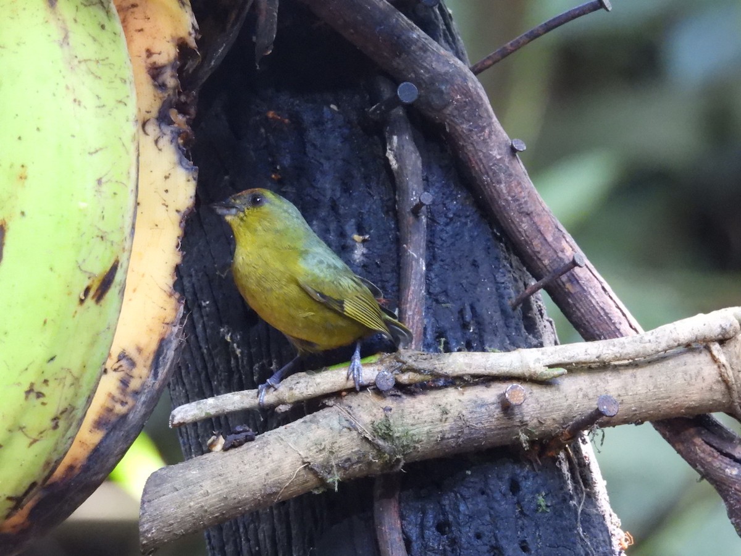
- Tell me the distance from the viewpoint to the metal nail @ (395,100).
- Looks like 485 mm.
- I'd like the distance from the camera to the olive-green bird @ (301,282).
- The camera is 513 mm from the olive-green bird @ (301,282).
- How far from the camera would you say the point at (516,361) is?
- Roughly 432 mm from the viewpoint.
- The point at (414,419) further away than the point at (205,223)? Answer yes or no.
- no
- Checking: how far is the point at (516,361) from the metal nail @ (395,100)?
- They're about 129 mm apart.
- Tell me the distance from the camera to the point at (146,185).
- The point at (146,185) sits about 405 mm away.
